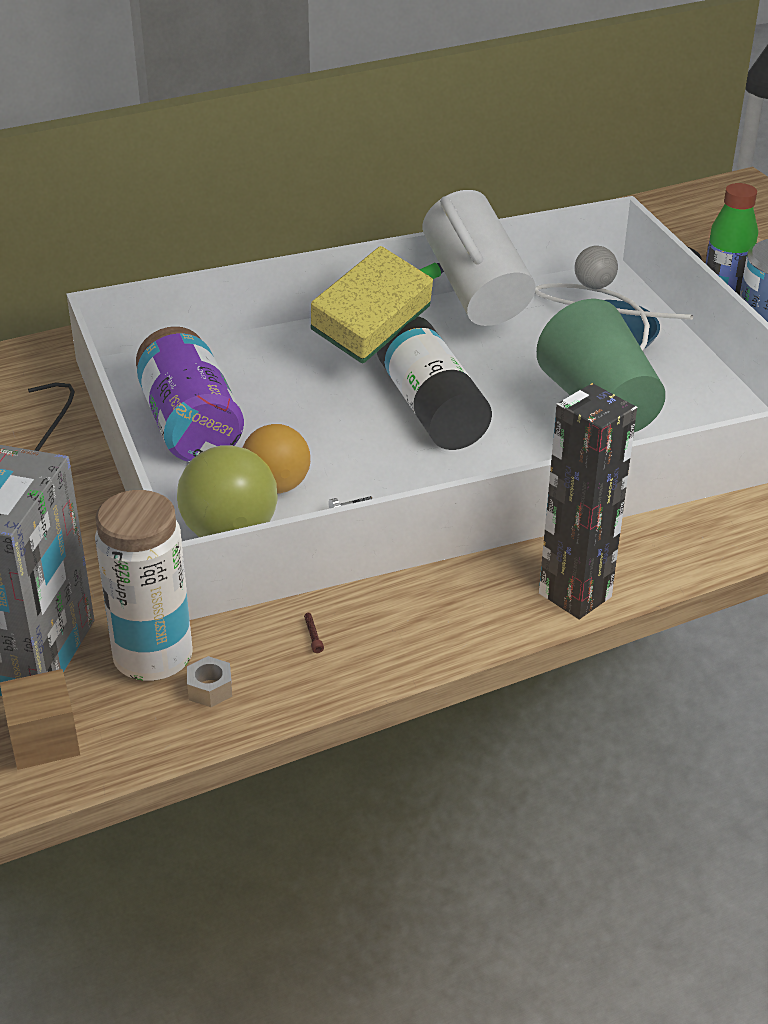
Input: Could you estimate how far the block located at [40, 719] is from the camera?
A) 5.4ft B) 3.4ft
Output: B) 3.4ft
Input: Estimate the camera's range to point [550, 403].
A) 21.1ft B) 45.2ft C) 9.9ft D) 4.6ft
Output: D) 4.6ft
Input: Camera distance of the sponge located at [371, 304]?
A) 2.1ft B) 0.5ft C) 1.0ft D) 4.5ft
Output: D) 4.5ft
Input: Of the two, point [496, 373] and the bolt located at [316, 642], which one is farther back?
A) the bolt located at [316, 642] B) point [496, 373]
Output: B) point [496, 373]
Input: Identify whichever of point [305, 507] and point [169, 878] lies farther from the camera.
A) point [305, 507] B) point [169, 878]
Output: B) point [169, 878]
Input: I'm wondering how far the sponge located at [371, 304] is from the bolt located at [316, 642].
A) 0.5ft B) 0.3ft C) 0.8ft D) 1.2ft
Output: D) 1.2ft
